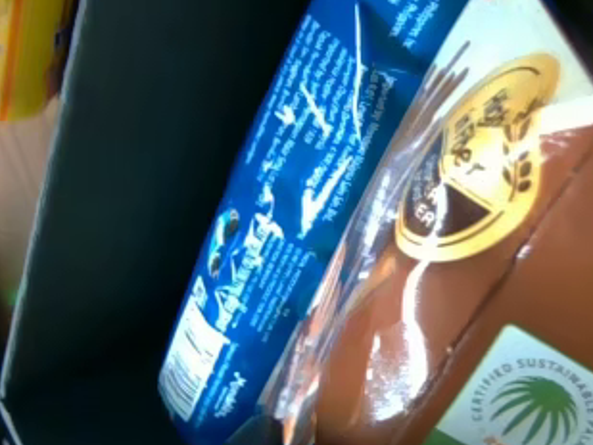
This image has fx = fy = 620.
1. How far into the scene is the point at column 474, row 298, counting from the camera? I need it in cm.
6.0 cm
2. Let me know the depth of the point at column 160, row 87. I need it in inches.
5.3 in
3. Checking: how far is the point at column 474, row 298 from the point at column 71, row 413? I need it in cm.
16.1 cm
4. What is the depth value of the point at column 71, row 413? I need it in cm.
19.1 cm
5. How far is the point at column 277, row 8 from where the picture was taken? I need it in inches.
5.3 in
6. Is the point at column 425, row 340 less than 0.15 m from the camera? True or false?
true
